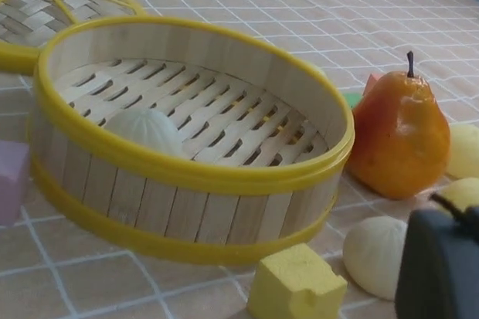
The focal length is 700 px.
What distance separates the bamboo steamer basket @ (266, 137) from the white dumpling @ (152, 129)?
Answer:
4.9 inches.
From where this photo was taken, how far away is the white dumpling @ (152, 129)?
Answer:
16.0 inches.
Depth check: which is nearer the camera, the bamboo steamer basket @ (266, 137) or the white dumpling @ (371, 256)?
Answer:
The white dumpling.
